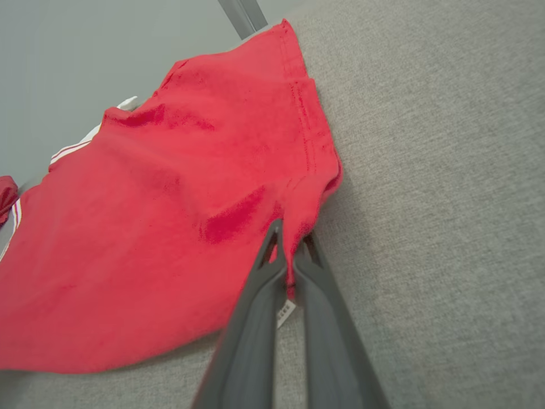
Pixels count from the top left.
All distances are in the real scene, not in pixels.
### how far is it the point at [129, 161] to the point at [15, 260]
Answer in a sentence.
In the real scene, the point at [129, 161] and the point at [15, 260] are separated by 17.4 cm, point to point.

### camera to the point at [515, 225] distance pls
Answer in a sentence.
The estimated depth of the point at [515, 225] from the camera is 11.0 cm.

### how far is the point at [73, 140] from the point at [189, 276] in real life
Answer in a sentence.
Going straight from the point at [189, 276] to the point at [73, 140] covers 83.9 cm.

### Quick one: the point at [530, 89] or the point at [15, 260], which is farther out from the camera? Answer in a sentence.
Of the point at [15, 260] and the point at [530, 89], the one with the larger depth is the point at [15, 260].

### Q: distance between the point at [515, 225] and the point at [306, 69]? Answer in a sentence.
The point at [306, 69] lies at a distance from the point at [515, 225] of about 18.2 cm.

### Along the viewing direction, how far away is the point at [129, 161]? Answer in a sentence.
The z-distance from the camera to the point at [129, 161] is 25.0 cm.

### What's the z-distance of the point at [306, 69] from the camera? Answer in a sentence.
Seen from the camera, the point at [306, 69] lies at a depth of 22.7 cm.

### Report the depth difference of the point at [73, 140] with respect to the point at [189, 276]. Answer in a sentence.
The depth gap between the point at [189, 276] and the farther point at [73, 140] is 62.5 cm.

